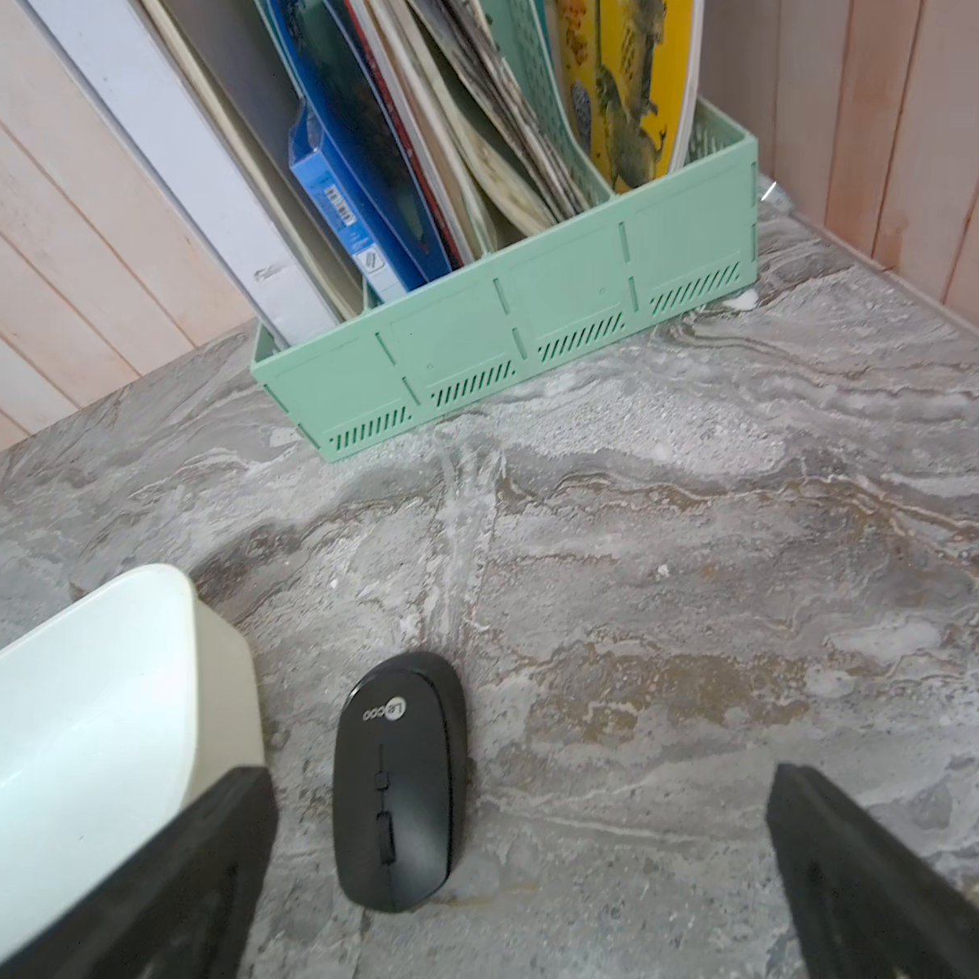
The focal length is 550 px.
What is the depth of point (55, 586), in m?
0.436
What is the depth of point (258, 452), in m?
0.449
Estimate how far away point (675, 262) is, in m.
0.350
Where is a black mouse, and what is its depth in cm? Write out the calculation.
Pixel: (401, 779)
Endpoints: (333, 779), (468, 784)
Size in the image = √((468 - 333)² + (784 - 779)²) = 135 px
Actual size ≈ 6.0 cm
Distance from the camera = focal length × actual size / size in the image = 550 × 6.0 / 135 = 24.4 cm
